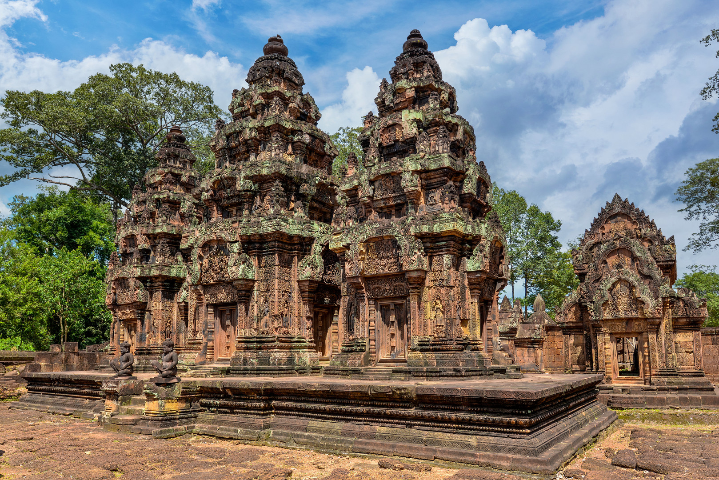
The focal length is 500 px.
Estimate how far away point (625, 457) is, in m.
7.375
